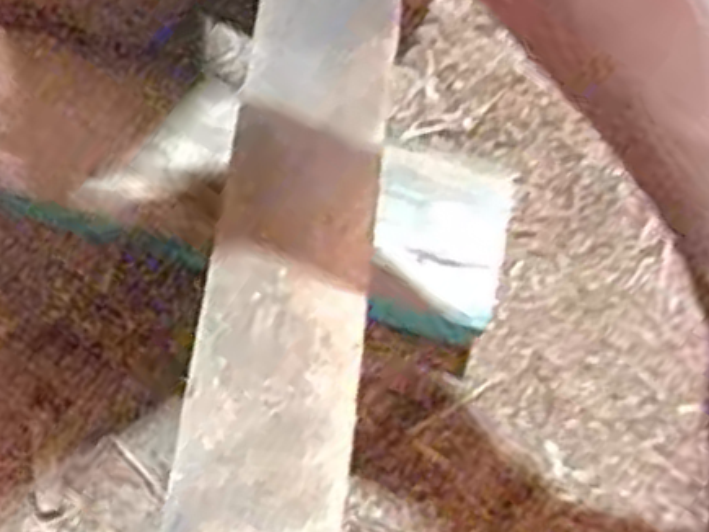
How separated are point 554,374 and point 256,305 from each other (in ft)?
0.676

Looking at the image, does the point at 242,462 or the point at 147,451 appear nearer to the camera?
the point at 242,462

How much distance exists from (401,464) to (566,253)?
0.143 m

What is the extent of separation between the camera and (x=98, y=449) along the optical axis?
1.803 ft

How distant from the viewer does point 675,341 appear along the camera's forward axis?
595mm

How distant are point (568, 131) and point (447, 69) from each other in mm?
72

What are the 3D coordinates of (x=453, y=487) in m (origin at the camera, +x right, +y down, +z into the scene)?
(0.048, 0.111, 0.570)

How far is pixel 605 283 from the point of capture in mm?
606

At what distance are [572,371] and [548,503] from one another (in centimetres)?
6.9

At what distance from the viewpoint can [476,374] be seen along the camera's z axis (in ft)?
1.942

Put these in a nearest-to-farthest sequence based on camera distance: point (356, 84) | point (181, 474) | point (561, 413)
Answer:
point (181, 474) → point (356, 84) → point (561, 413)

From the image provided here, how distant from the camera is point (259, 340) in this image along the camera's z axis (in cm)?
44.0

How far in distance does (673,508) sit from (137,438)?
26.5cm

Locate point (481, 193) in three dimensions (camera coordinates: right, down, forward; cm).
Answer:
(6.1, -3.6, 57.2)

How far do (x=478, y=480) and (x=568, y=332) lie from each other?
91 mm

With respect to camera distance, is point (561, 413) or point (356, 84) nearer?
point (356, 84)

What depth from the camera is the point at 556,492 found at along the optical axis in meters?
0.574

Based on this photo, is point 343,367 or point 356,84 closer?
point 343,367

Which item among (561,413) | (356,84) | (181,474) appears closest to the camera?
(181,474)

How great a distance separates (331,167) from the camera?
489 mm

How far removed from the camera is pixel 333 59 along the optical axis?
52.2 centimetres

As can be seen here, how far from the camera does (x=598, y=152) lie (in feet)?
2.018

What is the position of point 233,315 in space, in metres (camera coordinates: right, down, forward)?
(-0.049, 0.020, 0.445)
